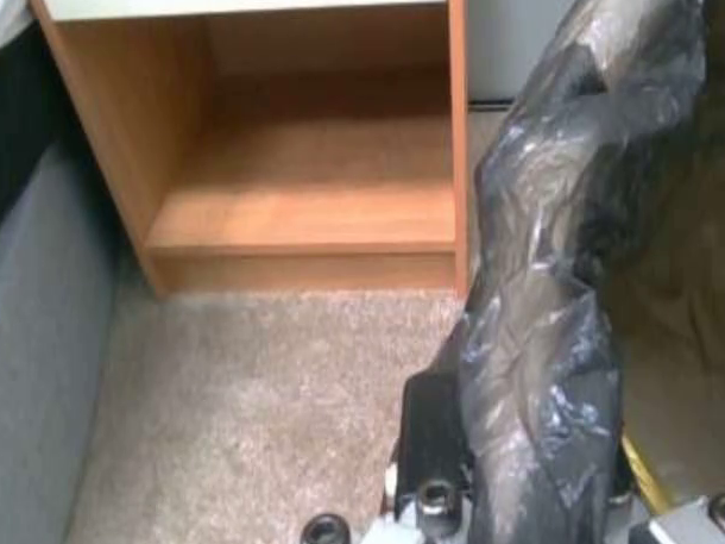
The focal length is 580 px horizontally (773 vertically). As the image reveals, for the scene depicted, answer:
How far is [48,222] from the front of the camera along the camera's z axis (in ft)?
2.216

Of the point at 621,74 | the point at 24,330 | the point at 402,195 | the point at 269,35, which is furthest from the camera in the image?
the point at 269,35

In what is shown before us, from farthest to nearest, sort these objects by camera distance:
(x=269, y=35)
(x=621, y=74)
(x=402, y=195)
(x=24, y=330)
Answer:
(x=269, y=35) → (x=402, y=195) → (x=24, y=330) → (x=621, y=74)

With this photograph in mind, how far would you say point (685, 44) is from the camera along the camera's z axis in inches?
4.94

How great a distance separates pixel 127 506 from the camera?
0.644 m

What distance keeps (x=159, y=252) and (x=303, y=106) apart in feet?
0.857

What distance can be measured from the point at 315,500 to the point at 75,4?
0.403 metres

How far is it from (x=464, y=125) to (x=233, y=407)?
0.353 metres

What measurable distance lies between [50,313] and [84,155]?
0.173 metres

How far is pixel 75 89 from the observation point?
2.112 feet

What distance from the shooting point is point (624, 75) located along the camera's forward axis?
125 mm

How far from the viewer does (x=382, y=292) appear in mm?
758

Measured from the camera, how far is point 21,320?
608 mm

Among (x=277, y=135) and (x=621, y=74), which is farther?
(x=277, y=135)

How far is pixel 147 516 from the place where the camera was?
63.4 cm

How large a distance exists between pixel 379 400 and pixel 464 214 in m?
0.188

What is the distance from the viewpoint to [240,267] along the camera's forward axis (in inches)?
30.20

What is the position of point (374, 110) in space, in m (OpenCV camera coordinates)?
(0.022, -0.171, 0.860)

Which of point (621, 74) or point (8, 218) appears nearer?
point (621, 74)

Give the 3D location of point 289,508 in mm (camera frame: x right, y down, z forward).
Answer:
(-74, 184, 612)

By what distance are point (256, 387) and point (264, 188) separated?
195 mm

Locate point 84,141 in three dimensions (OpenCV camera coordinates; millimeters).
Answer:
(-321, -113, 750)
